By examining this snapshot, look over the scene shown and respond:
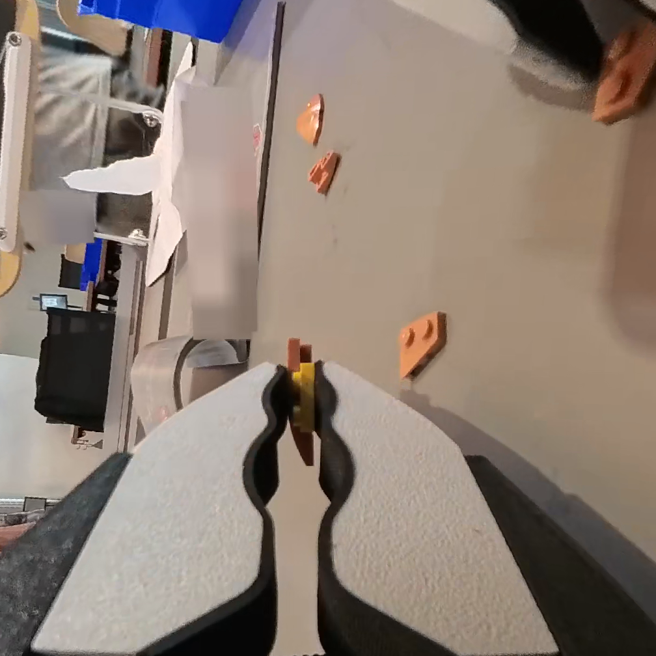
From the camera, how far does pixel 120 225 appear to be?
81.5 centimetres

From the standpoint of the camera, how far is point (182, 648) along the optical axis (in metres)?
0.057

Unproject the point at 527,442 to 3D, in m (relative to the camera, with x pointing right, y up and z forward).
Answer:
(0.043, -0.026, 0.114)

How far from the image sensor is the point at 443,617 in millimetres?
62

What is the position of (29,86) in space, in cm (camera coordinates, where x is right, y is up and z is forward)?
(-31.3, 24.2, 58.0)

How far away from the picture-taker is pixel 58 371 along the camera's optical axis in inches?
103.26

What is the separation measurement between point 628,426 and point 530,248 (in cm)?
4.7

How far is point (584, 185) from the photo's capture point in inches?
4.60

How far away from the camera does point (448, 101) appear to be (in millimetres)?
165

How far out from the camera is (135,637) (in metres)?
0.057

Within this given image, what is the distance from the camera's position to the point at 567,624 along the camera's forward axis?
6.3 centimetres

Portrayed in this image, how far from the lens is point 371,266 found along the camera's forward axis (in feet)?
0.615

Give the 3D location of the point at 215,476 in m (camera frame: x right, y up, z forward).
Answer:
(-0.019, -0.026, 0.085)
